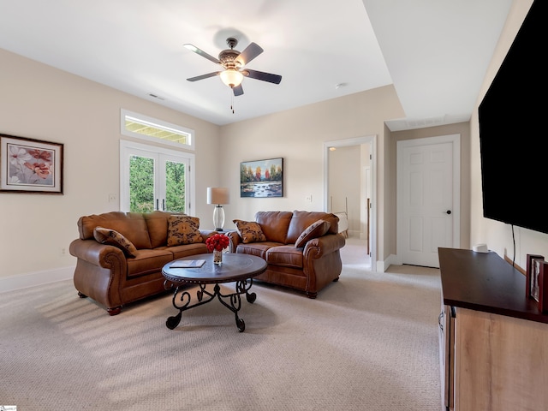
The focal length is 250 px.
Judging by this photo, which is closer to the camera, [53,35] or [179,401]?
[179,401]

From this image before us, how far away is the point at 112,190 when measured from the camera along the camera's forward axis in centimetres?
413

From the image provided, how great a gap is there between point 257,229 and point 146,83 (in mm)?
2803

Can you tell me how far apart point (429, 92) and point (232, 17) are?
2286mm

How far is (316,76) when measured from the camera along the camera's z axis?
364 cm

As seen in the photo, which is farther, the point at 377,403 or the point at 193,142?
the point at 193,142

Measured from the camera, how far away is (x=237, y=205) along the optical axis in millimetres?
5727

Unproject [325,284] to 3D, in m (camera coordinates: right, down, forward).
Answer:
(0.65, 0.99, 3.20)

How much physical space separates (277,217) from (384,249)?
1.78 metres

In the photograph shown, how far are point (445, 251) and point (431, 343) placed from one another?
734 millimetres

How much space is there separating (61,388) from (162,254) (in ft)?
4.99

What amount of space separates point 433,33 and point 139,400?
3.11 m

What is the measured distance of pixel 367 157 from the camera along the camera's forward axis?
7.23 meters

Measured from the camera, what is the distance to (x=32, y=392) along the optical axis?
148 centimetres

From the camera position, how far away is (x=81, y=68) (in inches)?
137

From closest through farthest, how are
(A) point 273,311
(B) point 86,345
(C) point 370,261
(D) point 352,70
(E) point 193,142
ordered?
1. (B) point 86,345
2. (A) point 273,311
3. (D) point 352,70
4. (C) point 370,261
5. (E) point 193,142

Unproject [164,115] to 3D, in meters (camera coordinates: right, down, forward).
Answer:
(-2.08, -1.72, 4.85)

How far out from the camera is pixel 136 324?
2307mm

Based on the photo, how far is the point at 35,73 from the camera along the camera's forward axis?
10.9ft

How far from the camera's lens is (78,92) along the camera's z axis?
373cm

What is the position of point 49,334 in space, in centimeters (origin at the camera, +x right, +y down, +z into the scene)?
(-186, 107, 211)

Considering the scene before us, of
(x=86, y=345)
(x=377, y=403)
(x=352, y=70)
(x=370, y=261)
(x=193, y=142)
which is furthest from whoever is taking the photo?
(x=193, y=142)

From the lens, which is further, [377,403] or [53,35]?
[53,35]
